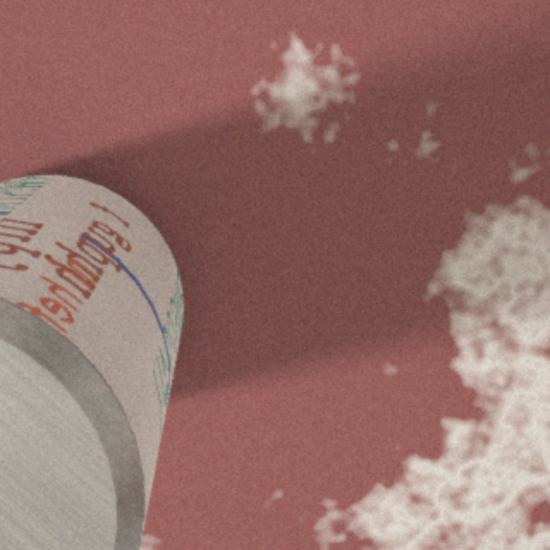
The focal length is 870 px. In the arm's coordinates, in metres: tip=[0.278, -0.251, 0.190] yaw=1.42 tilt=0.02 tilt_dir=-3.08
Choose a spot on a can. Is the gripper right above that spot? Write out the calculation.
Can: pixel (7, 354)
Where the gripper would land: (285, 223)
Gap right in the picture: about -0.048 m
Gap up in the picture: about 0.004 m
Picture right, in the arm's axes = (cos(yaw), sin(yaw)) = (cos(1.42), sin(1.42)) = (0.150, 0.989)
Picture up, in the arm's axes = (-sin(yaw), cos(yaw)) = (-0.989, 0.150)
Move = gap right * picture right + gap up * picture up = -0.048 * (0.150, 0.989) + 0.004 * (-0.989, 0.150) = (-0.011, -0.047) m
Goal = tip + move = (0.278, -0.251) + (-0.011, -0.047) = (0.267, -0.298) m
Distance to move = sqrt((-0.011)^2 + (-0.047)^2) = 0.048 m
Lined up (within 0.02 m)? 0.048 >= 0.02, so no
